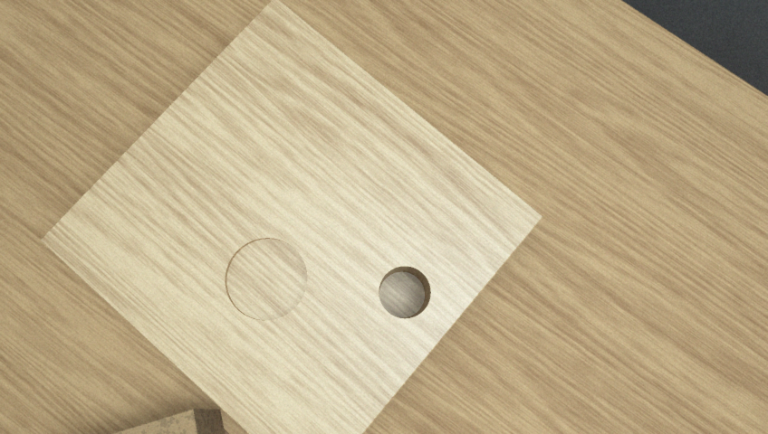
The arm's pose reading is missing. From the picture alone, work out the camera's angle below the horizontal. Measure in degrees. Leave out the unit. 81
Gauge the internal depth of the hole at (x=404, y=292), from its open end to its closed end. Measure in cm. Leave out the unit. 4
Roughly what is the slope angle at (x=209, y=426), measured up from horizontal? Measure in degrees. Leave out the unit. 90
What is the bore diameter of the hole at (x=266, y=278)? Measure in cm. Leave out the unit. 4
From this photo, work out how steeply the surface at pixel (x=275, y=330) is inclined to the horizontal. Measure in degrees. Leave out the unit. 0
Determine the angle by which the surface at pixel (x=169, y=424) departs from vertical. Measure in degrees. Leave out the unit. 80
